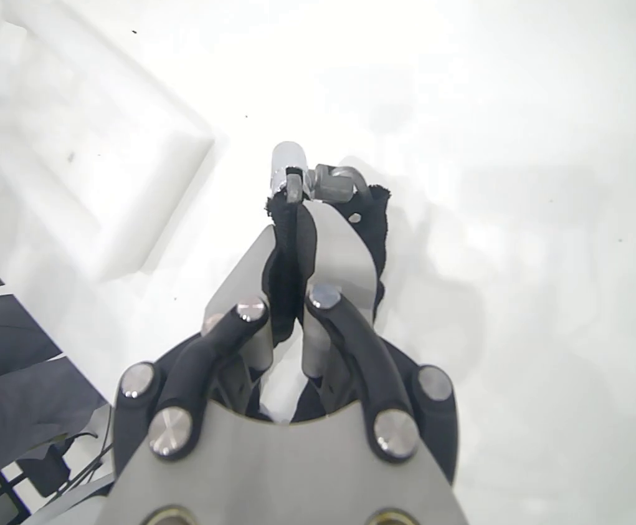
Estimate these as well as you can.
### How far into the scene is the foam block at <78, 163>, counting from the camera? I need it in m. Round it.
0.25 m

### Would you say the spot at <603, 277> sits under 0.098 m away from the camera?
No

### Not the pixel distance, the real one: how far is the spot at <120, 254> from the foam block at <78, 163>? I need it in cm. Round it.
11 cm

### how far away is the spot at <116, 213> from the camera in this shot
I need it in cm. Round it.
21 cm

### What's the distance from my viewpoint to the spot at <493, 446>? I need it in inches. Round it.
9 in

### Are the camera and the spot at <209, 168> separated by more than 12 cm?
Yes

